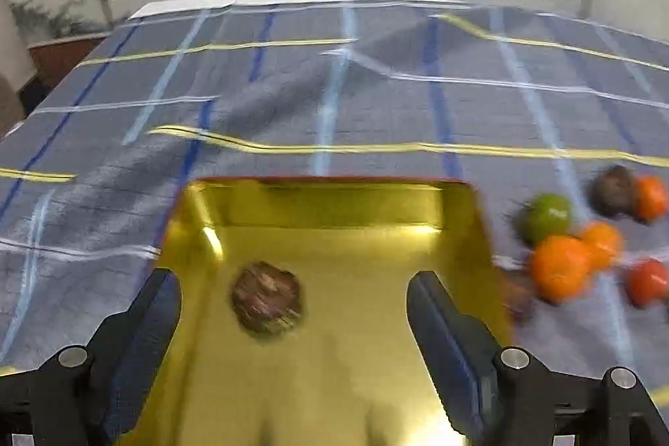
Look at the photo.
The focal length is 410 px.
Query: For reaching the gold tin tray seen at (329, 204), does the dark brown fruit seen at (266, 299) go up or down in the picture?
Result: Up.
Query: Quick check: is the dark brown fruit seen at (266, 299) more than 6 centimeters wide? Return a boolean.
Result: False
